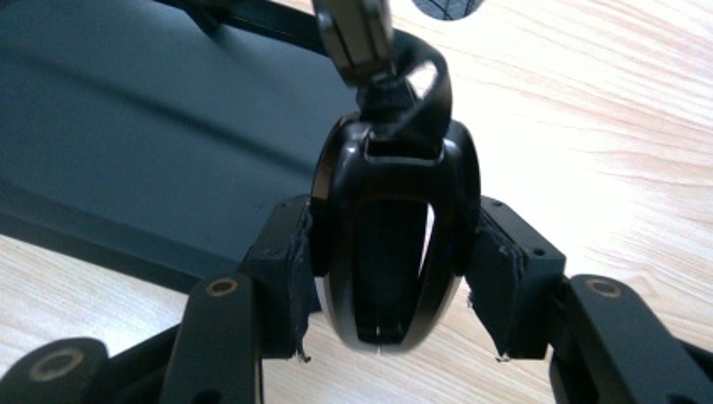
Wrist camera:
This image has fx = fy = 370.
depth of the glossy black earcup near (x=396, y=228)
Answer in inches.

3.3

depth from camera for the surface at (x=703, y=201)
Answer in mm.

217

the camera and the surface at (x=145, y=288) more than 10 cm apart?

yes

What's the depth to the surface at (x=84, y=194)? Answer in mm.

211

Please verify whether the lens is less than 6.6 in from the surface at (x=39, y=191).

no

